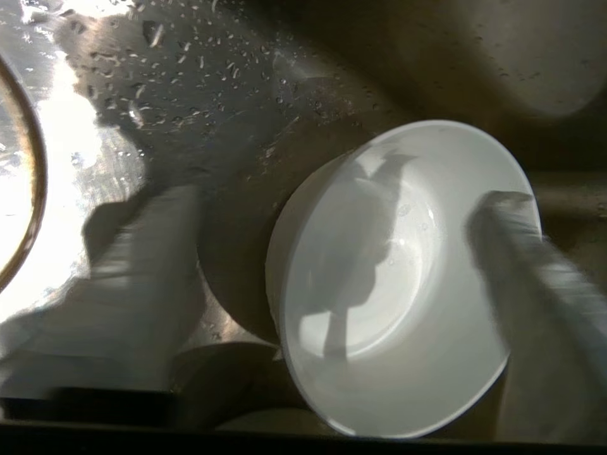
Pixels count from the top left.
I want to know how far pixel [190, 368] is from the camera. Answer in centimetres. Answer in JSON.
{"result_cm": 17.3}
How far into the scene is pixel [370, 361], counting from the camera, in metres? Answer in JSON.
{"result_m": 0.195}
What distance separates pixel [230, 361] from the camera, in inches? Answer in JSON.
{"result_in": 6.9}
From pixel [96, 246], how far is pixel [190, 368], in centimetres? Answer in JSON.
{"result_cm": 6.4}
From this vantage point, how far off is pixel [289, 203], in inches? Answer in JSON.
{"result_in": 7.1}
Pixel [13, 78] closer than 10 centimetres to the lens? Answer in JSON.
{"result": false}
